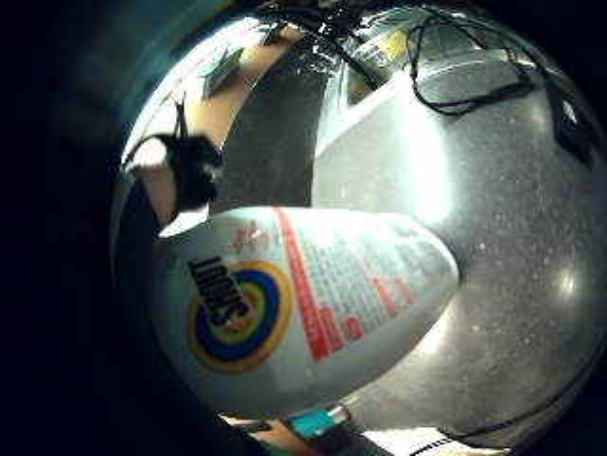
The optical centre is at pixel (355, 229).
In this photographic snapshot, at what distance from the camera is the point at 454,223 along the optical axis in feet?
0.351

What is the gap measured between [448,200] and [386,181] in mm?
71

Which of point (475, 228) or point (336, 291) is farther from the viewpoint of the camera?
point (475, 228)

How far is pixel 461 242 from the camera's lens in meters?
0.103

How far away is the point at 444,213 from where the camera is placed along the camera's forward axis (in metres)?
0.113

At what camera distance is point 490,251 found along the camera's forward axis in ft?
0.278

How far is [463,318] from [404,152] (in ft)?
0.531

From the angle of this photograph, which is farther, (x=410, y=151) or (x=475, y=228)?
(x=410, y=151)

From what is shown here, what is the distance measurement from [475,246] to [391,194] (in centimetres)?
9.4

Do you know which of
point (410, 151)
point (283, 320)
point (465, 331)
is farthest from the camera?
point (410, 151)

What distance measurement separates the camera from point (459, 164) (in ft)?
0.330

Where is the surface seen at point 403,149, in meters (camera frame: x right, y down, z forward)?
(0.048, -0.083, 0.141)

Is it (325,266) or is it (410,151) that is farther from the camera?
(410,151)

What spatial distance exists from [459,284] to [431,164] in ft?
0.343

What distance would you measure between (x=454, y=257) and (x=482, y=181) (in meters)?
0.064

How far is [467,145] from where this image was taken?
93 millimetres

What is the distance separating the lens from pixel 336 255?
0.211 ft

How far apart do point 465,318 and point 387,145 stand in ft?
0.612

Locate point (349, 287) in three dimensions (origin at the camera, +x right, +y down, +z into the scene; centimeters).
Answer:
(-0.2, 2.2, 5.8)

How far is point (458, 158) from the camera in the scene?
101 mm

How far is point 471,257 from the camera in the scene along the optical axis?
96 mm

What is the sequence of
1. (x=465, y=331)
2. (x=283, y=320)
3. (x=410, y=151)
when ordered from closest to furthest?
(x=283, y=320) → (x=465, y=331) → (x=410, y=151)

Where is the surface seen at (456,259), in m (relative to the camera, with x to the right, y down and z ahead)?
(0.080, 0.023, 0.106)
